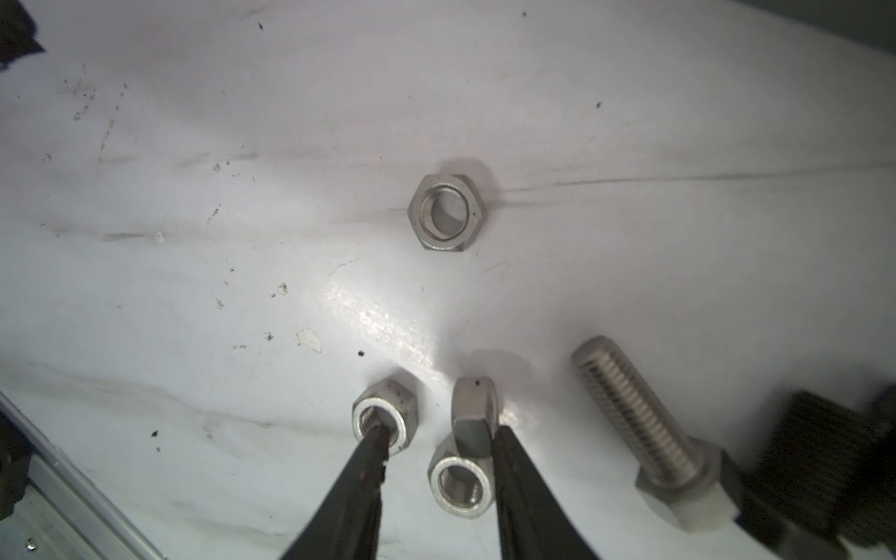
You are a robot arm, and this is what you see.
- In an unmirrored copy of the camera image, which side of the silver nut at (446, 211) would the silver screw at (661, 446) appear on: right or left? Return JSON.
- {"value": "right"}
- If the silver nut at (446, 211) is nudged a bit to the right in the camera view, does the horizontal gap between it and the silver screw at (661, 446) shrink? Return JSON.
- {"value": "yes"}
